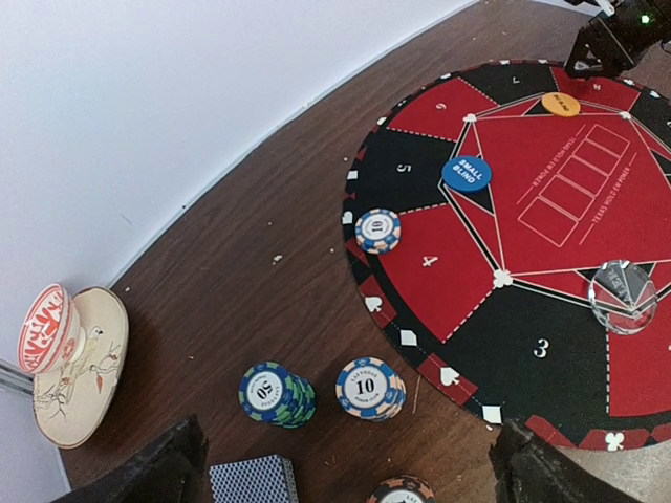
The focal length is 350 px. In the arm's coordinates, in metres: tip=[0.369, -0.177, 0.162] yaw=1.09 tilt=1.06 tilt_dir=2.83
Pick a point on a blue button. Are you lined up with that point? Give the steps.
Blue button: at (467, 173)
Going straight down, the gripper lands at: (410, 462)
Gap right in the picture: about 0.078 m
Gap up in the picture: about 0.244 m
Picture right, in the arm's axes = (cos(yaw), sin(yaw)) = (cos(1.09), sin(1.09)) = (0.462, 0.887)
Picture up, in the arm's axes = (-sin(yaw), cos(yaw)) = (-0.887, 0.462)
Move = gap right * picture right + gap up * picture up = 0.078 * (0.462, 0.887) + 0.244 * (-0.887, 0.462) = (-0.180, 0.182) m
New position = tip + move = (0.369, -0.177) + (-0.180, 0.182) = (0.189, 0.005) m
Length of the move = sqrt((-0.180)^2 + 0.182^2) = 0.256 m
Lined up (within 0.02 m)? 0.256 >= 0.02, so no
